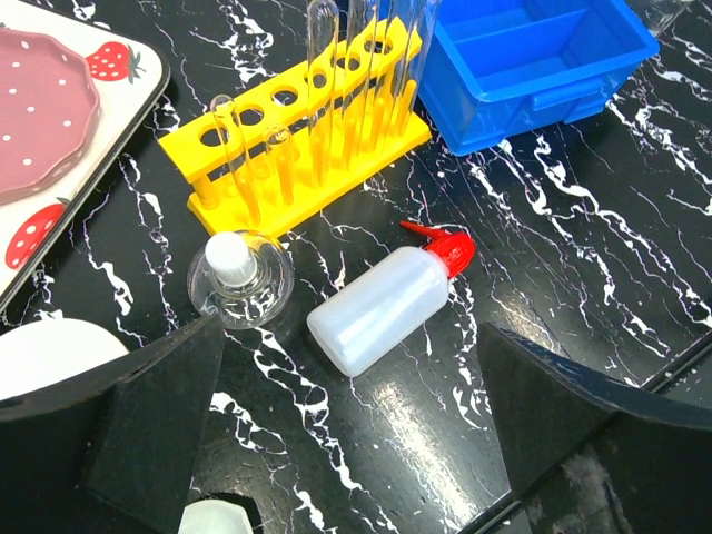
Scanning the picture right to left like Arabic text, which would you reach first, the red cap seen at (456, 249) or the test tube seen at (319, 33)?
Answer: the red cap
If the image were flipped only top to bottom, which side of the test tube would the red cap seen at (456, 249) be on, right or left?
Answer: right
